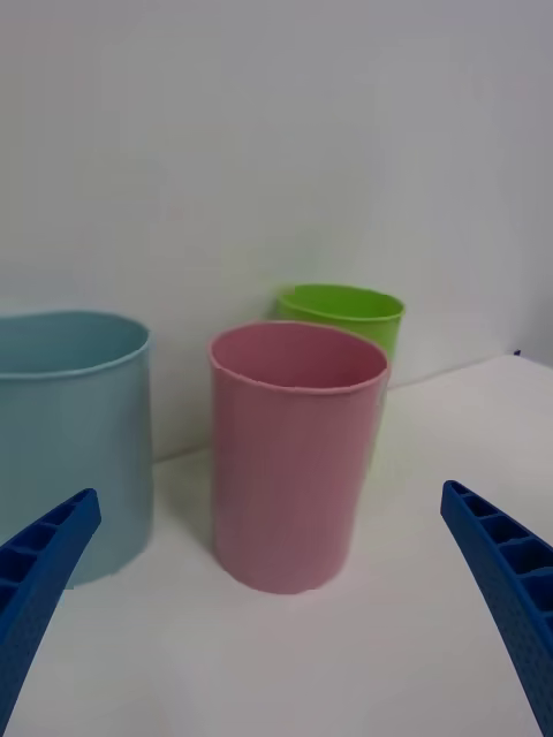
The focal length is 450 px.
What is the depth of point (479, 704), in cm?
35.0
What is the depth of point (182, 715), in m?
0.333
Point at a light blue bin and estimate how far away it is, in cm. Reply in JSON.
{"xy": [73, 442], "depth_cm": 36.8}
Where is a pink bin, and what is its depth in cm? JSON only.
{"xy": [297, 455], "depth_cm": 36.6}
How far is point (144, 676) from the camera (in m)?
0.358
